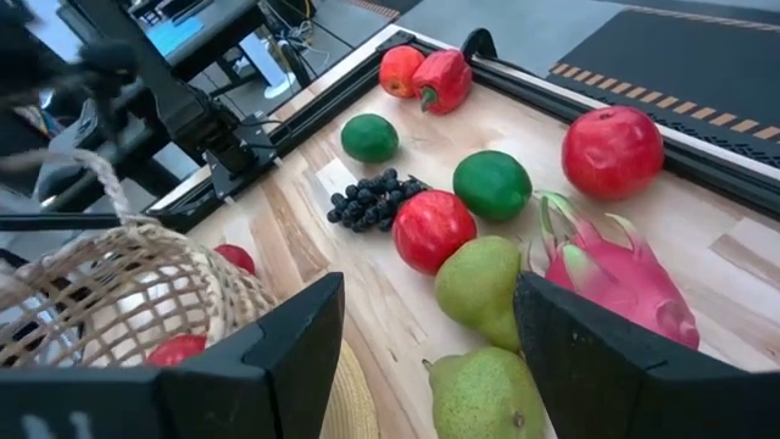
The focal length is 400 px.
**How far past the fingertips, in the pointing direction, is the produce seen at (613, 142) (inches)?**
9

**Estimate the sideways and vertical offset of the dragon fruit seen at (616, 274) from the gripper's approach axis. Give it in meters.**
0.13 right, then 0.06 down

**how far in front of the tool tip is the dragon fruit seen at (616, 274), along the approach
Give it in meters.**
0.12

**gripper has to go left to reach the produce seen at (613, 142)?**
no

